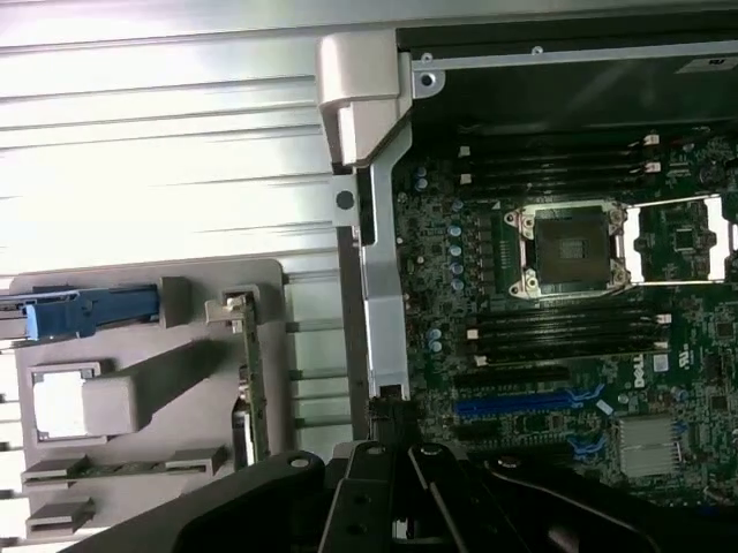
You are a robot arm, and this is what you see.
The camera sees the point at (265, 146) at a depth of 0.366 m.
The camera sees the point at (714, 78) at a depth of 0.265 m.
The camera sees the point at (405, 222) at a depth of 0.351 m.
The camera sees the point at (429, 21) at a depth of 0.359 m.
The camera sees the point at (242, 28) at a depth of 0.360 m.
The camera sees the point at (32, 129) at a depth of 0.362 m.
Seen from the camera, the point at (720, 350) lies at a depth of 0.360 m.
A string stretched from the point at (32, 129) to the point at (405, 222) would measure 0.309 m.
